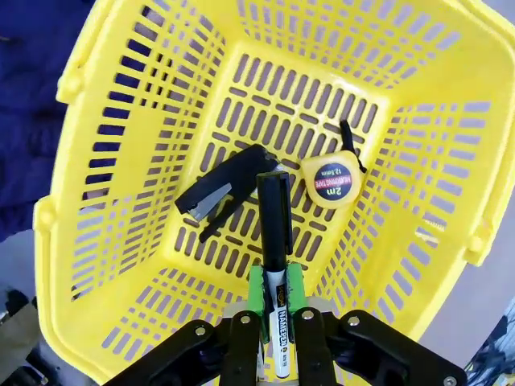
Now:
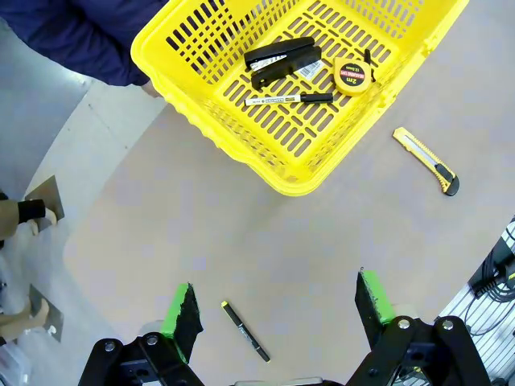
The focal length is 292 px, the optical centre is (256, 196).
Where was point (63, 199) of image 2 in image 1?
hidden
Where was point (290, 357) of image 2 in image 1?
out of view
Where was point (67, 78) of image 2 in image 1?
hidden
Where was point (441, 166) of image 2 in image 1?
hidden
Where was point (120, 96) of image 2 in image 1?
hidden
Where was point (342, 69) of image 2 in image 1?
[317, 179]
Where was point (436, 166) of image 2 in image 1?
hidden
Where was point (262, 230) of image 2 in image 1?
hidden
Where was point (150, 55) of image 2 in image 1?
[70, 334]
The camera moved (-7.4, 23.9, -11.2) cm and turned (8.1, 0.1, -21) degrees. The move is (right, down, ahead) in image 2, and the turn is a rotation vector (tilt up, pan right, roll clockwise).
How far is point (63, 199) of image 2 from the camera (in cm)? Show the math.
Match in image 1: hidden, so can't triangulate
Depth by eye: about 152.1 cm
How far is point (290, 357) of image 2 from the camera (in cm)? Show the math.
Match in image 1: out of view, so can't triangulate
Depth by eye: about 44.5 cm
